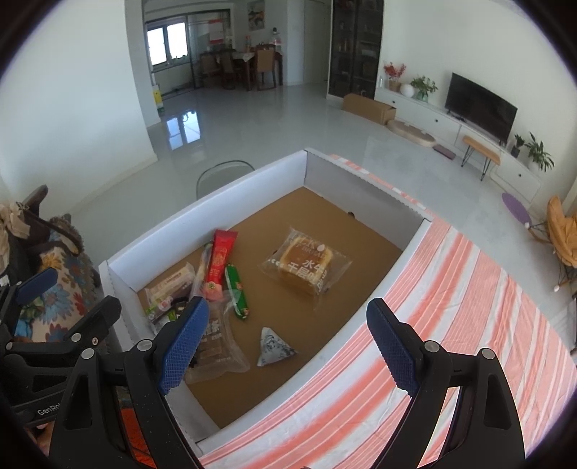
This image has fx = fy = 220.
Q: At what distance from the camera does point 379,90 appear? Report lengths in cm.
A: Roughly 219.6 cm
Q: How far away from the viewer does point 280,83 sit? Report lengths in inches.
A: Roughly 135.4 in
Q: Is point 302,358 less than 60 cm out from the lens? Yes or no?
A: Yes
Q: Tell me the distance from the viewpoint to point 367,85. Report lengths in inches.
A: Roughly 91.0 in
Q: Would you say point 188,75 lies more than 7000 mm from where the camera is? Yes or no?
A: No
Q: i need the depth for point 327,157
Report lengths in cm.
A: Roughly 44.2 cm
